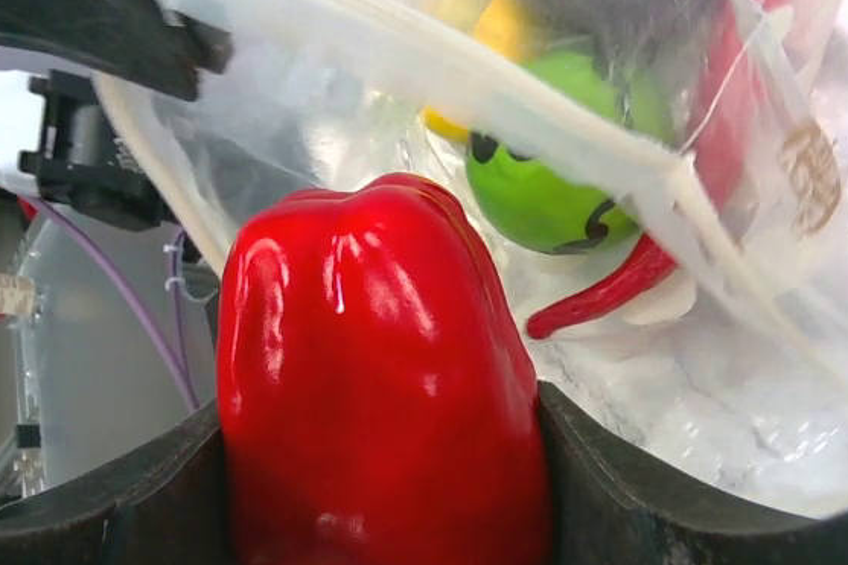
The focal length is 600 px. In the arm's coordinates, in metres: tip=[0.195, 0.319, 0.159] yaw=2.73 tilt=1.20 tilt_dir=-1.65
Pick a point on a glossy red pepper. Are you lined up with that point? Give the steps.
Glossy red pepper: pixel (379, 404)
Spot straight below the gripper: (398, 394)
Gap right in the picture ≈ 0.027 m, ignoring height (the point only appears left of the landing spot because of the viewpoint)
Gap up in the picture ≈ -0.005 m
Picture right, in the arm's axes = (cos(yaw), sin(yaw)) = (cos(2.73), sin(2.73)) = (-0.916, 0.400)
Picture up, in the arm's axes = (-sin(yaw), cos(yaw)) = (-0.400, -0.916)
Move = gap right × picture right + gap up × picture up = 0.027 × (-0.916, 0.400) + (-0.005) × (-0.400, -0.916) = (-0.023, 0.015) m
New position = tip + move = (0.195, 0.319) + (-0.023, 0.015) = (0.172, 0.334) m
Distance to move = √((-0.023)² + 0.015²) = 0.027 m
Lined up (within 0.02 m)? 0.027 ≥ 0.02, so no
